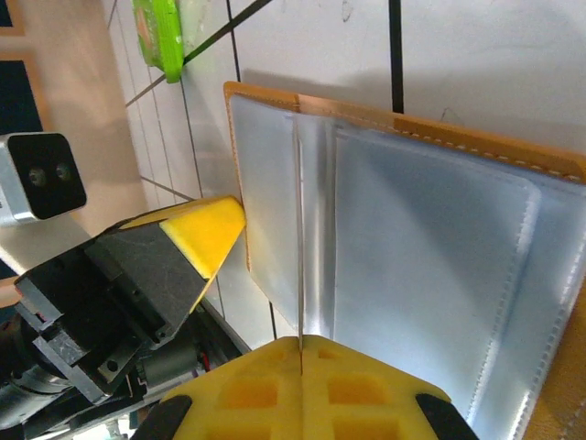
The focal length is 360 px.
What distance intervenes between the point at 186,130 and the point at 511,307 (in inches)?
9.77

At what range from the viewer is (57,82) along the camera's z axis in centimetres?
53.0

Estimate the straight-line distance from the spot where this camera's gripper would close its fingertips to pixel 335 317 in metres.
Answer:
0.041

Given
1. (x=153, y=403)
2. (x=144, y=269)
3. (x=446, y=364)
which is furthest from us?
(x=153, y=403)

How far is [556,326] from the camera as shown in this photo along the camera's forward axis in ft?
0.209

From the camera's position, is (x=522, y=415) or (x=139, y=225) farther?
(x=139, y=225)

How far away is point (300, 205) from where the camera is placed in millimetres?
130

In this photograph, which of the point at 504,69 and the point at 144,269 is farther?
the point at 144,269

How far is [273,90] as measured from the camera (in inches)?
5.76

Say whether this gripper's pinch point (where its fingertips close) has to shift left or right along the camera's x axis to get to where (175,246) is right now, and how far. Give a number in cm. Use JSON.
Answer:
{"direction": "left", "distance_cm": 5.6}

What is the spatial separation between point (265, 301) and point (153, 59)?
18.0 centimetres

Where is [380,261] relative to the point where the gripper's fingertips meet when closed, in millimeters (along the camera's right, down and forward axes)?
(23, -24, 11)

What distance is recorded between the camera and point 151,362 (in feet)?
1.066

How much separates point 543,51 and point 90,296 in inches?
7.43

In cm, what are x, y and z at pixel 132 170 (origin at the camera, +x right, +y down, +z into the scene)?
(-26.8, -9.0, 60.2)

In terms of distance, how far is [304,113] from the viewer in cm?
12.4

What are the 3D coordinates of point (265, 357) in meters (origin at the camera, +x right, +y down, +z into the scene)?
(-0.006, 0.029, 0.078)

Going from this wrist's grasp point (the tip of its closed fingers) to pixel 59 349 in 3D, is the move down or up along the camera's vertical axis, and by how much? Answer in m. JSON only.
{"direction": "down", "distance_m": 0.021}

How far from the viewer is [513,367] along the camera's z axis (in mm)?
73

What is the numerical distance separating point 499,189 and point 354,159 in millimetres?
43

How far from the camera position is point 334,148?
109mm

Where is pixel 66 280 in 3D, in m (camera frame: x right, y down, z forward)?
(-0.104, 0.026, 0.165)

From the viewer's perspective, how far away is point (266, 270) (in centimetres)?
17.3

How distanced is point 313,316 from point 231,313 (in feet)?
0.520

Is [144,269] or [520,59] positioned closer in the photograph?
[520,59]

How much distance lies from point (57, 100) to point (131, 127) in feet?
0.458

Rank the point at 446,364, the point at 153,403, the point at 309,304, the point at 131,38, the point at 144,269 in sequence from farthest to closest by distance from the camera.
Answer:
the point at 131,38 → the point at 153,403 → the point at 144,269 → the point at 309,304 → the point at 446,364
